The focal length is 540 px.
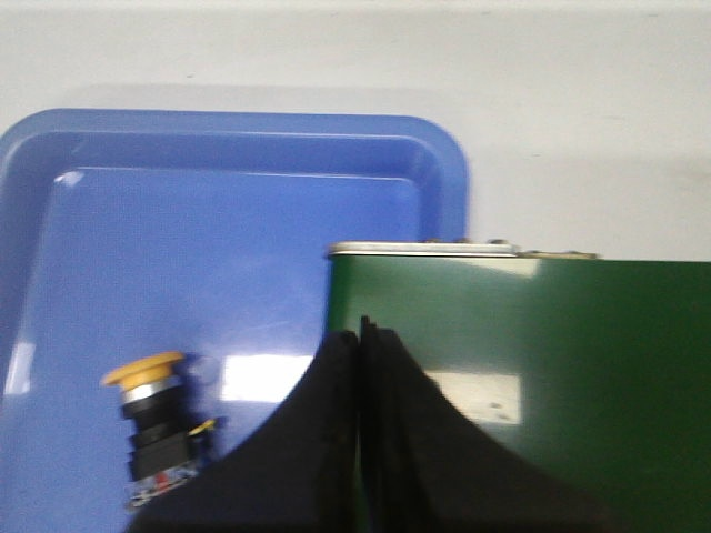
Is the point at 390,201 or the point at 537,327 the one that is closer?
the point at 537,327

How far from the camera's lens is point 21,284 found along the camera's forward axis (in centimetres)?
30.6

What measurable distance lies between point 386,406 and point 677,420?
0.170 meters

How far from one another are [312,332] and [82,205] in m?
0.156

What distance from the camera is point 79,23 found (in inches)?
13.80

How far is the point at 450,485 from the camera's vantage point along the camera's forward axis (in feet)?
0.206

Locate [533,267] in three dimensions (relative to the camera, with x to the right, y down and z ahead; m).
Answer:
(0.073, 0.010, 0.226)

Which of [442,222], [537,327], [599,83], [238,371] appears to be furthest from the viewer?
[599,83]

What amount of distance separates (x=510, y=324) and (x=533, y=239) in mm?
83

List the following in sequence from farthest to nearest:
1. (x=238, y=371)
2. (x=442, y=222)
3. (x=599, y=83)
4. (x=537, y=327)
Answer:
1. (x=599, y=83)
2. (x=238, y=371)
3. (x=442, y=222)
4. (x=537, y=327)

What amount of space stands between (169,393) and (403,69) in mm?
221

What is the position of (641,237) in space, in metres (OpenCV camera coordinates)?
(0.148, -0.002, 0.286)

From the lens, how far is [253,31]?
1.116 feet

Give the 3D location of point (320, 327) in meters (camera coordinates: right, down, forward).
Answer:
(-0.019, 0.046, 0.291)

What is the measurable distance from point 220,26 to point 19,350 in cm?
22.3

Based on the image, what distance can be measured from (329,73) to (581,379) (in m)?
0.219

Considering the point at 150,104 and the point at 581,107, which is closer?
the point at 581,107

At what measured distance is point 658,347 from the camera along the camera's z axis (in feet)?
0.701

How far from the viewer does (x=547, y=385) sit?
0.703ft

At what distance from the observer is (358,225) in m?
0.301

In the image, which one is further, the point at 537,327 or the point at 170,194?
the point at 170,194

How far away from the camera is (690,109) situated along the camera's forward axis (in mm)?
303

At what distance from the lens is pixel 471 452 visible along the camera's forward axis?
0.231 feet
